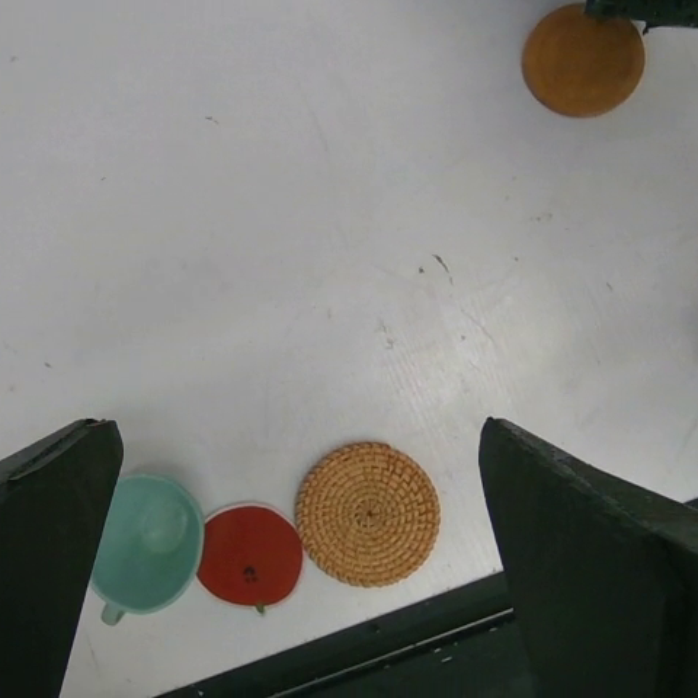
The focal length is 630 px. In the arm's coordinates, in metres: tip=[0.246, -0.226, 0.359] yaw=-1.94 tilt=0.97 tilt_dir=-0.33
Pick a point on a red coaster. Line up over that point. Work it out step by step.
Red coaster: pixel (252, 546)
Where the gripper would land: (328, 418)
Error right in the picture: about -0.059 m
Error up in the picture: about -0.098 m
Picture right, in the arm's axes = (cos(yaw), sin(yaw)) = (cos(-1.94), sin(-1.94)) = (-0.361, -0.933)
Picture up, in the arm's axes = (-sin(yaw), cos(yaw)) = (0.933, -0.361)
Move = error right * picture right + error up * picture up = -0.059 * (-0.361, -0.933) + (-0.098) * (0.933, -0.361) = (-0.070, 0.090) m
Goal = tip + move = (0.246, -0.226) + (-0.070, 0.090) = (0.176, -0.136) m
Distance to move = sqrt((-0.070)^2 + 0.090^2) = 0.114 m
Lined up to begin with (within 0.02 m)? 0.114 >= 0.02, so no
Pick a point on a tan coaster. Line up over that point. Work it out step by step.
Tan coaster: pixel (367, 500)
Where the gripper would land: (328, 418)
Error right in the picture: about 0.029 m
Error up in the picture: about -0.062 m
Picture right, in the arm's axes = (cos(yaw), sin(yaw)) = (cos(-1.94), sin(-1.94)) = (-0.361, -0.933)
Picture up, in the arm's axes = (-sin(yaw), cos(yaw)) = (0.933, -0.361)
Move = error right * picture right + error up * picture up = 0.029 * (-0.361, -0.933) + (-0.062) * (0.933, -0.361) = (-0.068, -0.005) m
Goal = tip + move = (0.246, -0.226) + (-0.068, -0.005) = (0.178, -0.231) m
Distance to move = sqrt((-0.068)^2 + (-0.005)^2) = 0.068 m
Lined up to begin with (within 0.02 m)? 0.068 >= 0.02, so no
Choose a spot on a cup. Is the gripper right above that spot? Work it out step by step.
Cup: pixel (149, 556)
Where the gripper would land: (328, 418)
Error right in the picture: about -0.136 m
Error up in the picture: about -0.105 m
Picture right, in the arm's axes = (cos(yaw), sin(yaw)) = (cos(-1.94), sin(-1.94)) = (-0.361, -0.933)
Picture up, in the arm's axes = (-sin(yaw), cos(yaw)) = (0.933, -0.361)
Move = error right * picture right + error up * picture up = -0.136 * (-0.361, -0.933) + (-0.105) * (0.933, -0.361) = (-0.049, 0.165) m
Goal = tip + move = (0.246, -0.226) + (-0.049, 0.165) = (0.197, -0.061) m
Distance to move = sqrt((-0.049)^2 + 0.165^2) = 0.172 m
Lined up (within 0.02 m)? 0.172 >= 0.02, so no
